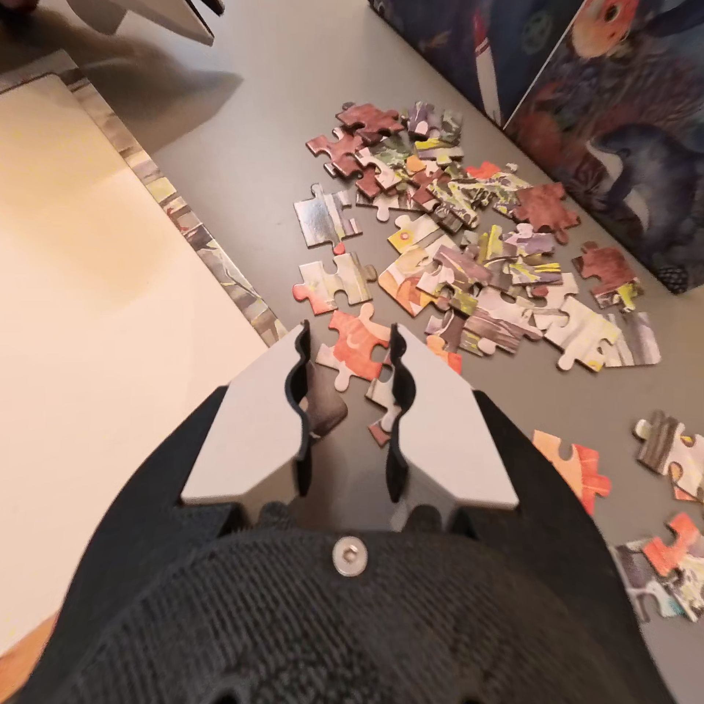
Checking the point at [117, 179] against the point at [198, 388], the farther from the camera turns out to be the point at [117, 179].
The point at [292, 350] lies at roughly 0.110 meters from the camera.
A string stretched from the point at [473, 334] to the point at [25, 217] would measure 0.257 meters.
